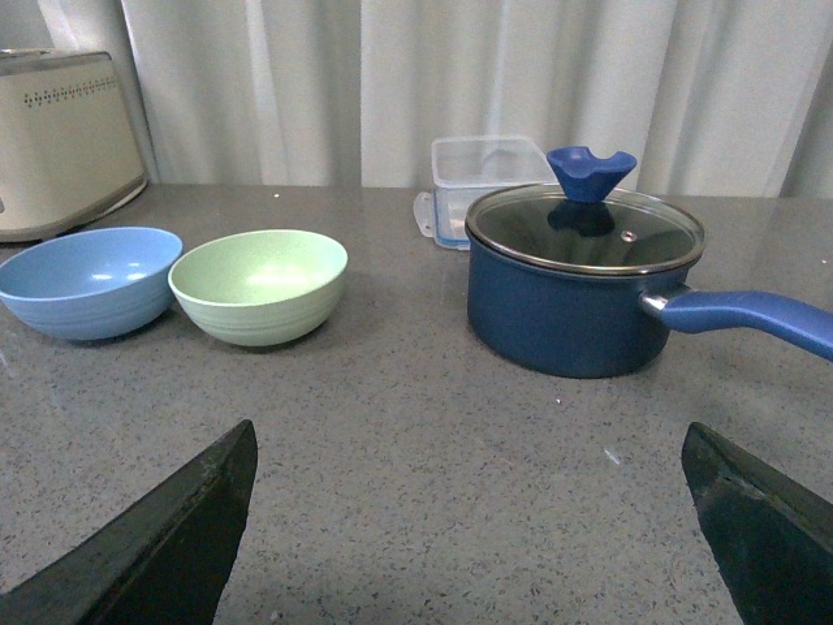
fingertip-to-green bowl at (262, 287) distance (cm): 37.9
